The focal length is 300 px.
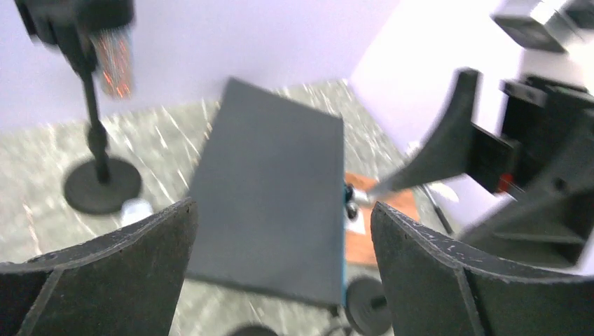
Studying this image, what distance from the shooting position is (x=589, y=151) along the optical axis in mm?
161

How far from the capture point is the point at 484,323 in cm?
6.0

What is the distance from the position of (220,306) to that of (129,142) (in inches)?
13.23

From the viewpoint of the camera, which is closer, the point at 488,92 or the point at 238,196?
the point at 238,196

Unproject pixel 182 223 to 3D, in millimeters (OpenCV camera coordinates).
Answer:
(-48, 23, 127)

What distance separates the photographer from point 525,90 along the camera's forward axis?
0.705 feet

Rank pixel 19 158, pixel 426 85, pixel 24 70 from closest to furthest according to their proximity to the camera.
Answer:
pixel 24 70
pixel 19 158
pixel 426 85

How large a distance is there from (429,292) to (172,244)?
0.302 feet

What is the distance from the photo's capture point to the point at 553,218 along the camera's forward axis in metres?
0.184

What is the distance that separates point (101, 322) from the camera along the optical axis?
7.6 centimetres

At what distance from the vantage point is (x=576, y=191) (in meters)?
0.176

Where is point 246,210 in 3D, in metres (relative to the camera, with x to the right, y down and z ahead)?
(-0.084, 0.069, 0.514)

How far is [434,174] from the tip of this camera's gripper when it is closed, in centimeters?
18.8

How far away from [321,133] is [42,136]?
0.522 meters

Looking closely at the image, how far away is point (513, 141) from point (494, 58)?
0.571 m

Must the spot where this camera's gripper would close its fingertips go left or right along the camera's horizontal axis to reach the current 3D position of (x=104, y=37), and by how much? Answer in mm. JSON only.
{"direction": "left", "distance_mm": 185}

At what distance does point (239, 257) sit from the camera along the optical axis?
46.4 cm

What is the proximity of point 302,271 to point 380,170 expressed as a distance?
0.413m

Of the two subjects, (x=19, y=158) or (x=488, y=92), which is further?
(x=488, y=92)

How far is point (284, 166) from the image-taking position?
599 mm

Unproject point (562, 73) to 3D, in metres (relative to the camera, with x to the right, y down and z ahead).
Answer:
(0.180, -0.065, 0.202)

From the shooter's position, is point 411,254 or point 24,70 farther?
point 24,70

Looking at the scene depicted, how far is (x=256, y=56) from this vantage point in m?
0.680

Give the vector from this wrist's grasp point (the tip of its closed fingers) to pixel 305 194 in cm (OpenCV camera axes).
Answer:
(2.4, 2.9, 43.2)

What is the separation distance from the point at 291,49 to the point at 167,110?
320mm

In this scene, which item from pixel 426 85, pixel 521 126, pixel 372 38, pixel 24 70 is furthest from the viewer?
pixel 372 38

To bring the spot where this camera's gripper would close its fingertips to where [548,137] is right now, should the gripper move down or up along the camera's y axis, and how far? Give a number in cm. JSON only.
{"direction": "up", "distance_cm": 3.9}
